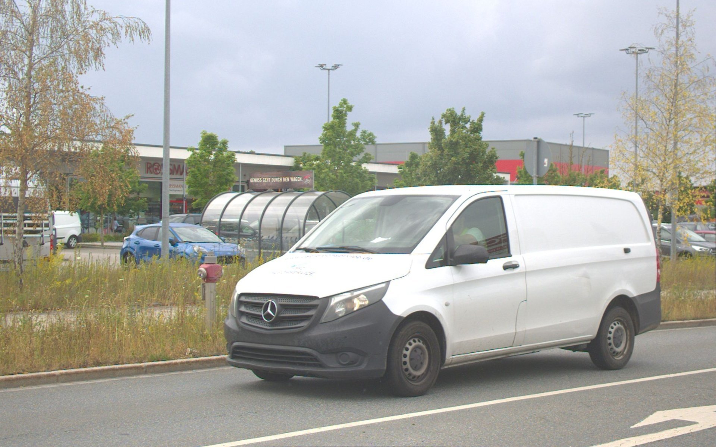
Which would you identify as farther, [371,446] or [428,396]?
[428,396]

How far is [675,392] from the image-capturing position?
11.4m

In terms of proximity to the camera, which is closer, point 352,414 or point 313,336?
point 352,414

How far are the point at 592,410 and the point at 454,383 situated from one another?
4.70 ft

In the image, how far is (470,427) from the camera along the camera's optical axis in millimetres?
9178

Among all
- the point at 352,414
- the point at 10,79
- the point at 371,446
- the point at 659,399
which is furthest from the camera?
the point at 10,79

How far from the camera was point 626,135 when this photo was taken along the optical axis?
3251cm

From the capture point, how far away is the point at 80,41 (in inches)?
819

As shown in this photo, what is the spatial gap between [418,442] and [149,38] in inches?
543

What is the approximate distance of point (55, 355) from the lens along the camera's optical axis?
1278cm

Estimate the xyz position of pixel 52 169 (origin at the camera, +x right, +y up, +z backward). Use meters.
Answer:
(-4.94, 0.80, -20.80)

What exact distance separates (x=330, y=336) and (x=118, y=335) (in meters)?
2.74

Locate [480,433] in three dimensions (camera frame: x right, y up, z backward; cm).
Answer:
(88, -150, -900)

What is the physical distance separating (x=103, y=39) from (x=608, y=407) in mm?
12498

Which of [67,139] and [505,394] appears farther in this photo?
[67,139]

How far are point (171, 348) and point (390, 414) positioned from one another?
3.91 metres

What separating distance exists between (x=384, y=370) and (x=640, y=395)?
2.24 metres

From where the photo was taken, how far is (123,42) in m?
21.1

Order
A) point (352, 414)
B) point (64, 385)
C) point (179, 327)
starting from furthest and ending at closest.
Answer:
point (179, 327) → point (64, 385) → point (352, 414)

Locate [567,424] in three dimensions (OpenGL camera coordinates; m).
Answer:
(1.56, -1.50, -9.37)

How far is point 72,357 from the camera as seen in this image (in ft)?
40.7

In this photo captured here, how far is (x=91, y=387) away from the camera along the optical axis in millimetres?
11476

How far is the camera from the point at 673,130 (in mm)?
33815
